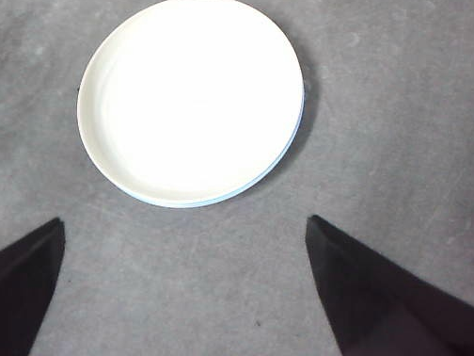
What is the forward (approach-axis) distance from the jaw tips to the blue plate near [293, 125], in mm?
Estimated 221 mm.
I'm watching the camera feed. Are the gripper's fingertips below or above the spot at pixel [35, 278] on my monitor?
The gripper's fingertips appear above the spot at pixel [35, 278] in the photo.
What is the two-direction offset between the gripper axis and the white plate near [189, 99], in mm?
Go 4 mm right and 48 mm down.
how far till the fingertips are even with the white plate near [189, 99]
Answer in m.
Close to 0.282 m.
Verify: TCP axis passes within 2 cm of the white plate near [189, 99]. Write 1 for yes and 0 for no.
0
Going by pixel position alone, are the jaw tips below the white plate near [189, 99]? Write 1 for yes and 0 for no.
1.
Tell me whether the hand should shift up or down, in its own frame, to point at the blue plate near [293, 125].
Move the gripper down.
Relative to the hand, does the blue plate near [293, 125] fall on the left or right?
Right, judging by the image.
